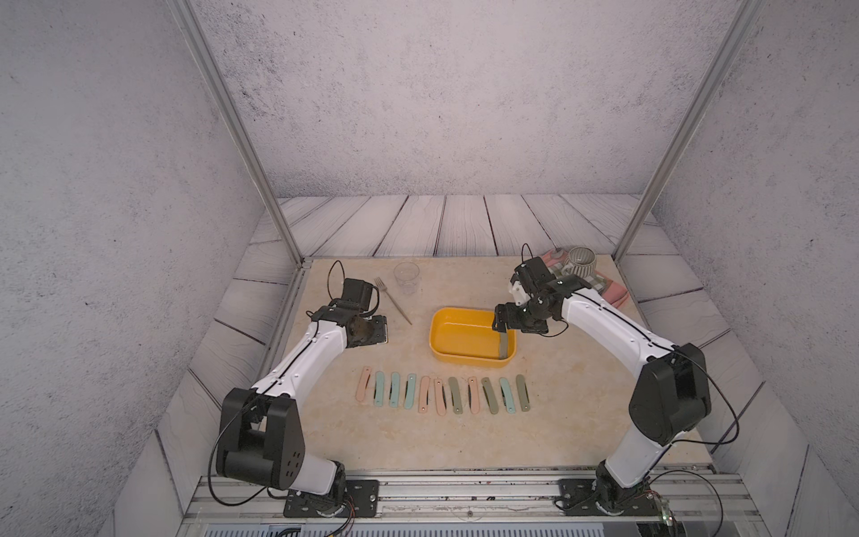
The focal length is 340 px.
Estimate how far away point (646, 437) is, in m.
0.505
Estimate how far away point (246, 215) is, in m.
0.966
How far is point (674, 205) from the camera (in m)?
0.976
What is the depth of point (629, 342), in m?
0.509
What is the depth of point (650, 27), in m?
0.753
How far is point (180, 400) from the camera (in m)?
0.708
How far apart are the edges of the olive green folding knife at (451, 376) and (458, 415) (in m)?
0.103
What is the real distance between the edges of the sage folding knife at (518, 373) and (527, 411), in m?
0.102
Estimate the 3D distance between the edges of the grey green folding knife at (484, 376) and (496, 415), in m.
0.101
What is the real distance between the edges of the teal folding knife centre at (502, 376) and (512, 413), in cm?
9.5
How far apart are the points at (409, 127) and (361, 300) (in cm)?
50.9
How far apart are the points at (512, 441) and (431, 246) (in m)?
0.699
